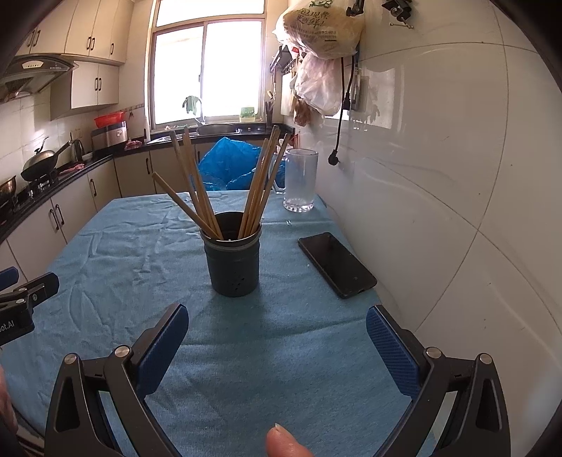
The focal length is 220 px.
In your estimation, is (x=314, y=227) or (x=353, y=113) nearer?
(x=314, y=227)

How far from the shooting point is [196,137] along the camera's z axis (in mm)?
1324

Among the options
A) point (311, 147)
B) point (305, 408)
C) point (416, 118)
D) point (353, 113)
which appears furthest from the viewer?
point (311, 147)

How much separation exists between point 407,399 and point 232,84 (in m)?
2.275

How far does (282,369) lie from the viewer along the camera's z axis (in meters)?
0.213

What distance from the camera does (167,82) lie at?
57.72 inches

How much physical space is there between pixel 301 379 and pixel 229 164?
826 millimetres

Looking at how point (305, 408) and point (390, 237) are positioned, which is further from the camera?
point (390, 237)

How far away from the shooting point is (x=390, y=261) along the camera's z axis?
17.80 inches

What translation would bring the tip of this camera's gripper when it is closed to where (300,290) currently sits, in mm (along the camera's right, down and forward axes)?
(35, 34, 192)

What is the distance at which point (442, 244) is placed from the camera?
0.945 feet

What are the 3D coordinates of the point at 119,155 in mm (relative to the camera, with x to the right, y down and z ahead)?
(-1227, -687, 1252)

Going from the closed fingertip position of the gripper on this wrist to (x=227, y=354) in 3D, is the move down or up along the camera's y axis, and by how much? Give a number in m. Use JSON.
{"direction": "down", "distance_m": 0.094}

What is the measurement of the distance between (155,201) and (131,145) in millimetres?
1401

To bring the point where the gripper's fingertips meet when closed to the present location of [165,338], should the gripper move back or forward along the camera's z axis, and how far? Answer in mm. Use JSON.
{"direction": "back", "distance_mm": 51}

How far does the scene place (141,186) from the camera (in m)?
1.431

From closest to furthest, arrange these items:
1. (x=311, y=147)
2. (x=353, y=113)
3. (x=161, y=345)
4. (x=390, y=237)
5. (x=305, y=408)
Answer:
(x=161, y=345), (x=305, y=408), (x=390, y=237), (x=353, y=113), (x=311, y=147)

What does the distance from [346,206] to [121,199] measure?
2.515 ft

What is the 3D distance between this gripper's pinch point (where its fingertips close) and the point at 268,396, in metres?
0.136

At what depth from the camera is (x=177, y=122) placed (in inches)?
68.05

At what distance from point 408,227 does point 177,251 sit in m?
0.460

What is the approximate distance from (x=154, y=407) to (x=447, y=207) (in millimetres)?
488

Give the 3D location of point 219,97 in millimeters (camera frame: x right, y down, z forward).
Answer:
(-550, -1388, 1653)

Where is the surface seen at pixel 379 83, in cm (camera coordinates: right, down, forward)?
(25.6, -39.8, 37.9)

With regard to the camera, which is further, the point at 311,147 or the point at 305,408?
the point at 311,147

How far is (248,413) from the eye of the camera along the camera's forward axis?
16.7 cm

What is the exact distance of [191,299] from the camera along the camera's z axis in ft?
0.959
